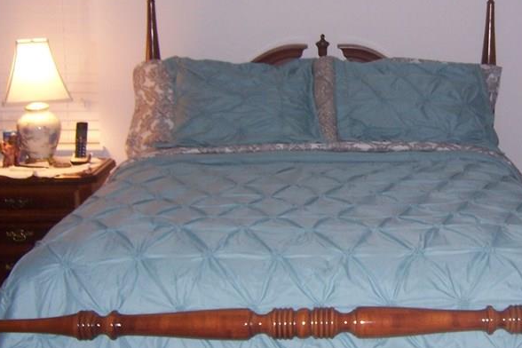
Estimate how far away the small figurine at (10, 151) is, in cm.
396.0
